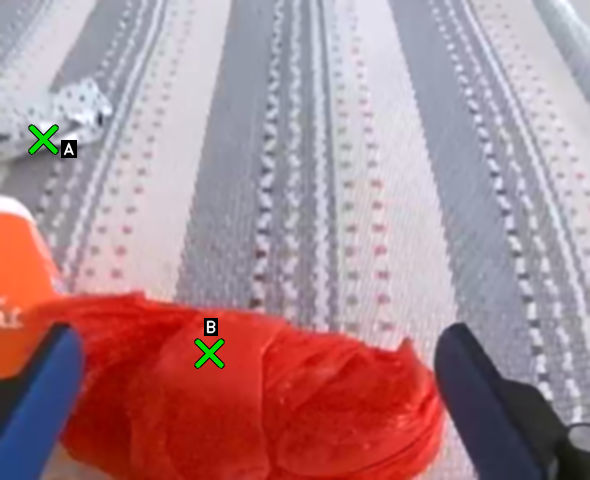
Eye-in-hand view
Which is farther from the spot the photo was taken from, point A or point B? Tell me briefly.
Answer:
Point A is further.
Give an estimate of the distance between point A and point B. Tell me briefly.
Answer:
It comes to 0.21 meters.
